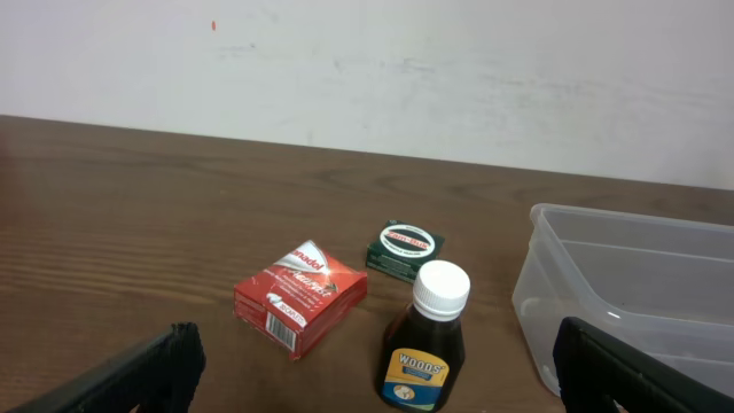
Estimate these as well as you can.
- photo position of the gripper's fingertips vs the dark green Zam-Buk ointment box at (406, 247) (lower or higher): Lower
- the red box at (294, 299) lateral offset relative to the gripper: Left by 57 millimetres
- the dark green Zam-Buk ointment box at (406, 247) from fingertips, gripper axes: Right by 36 millimetres, down by 126 millimetres and forward by 244 millimetres
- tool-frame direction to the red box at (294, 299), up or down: Down
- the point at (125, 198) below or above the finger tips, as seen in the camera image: Above
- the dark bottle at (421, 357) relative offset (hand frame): Right by 31 millimetres, down by 105 millimetres and forward by 89 millimetres
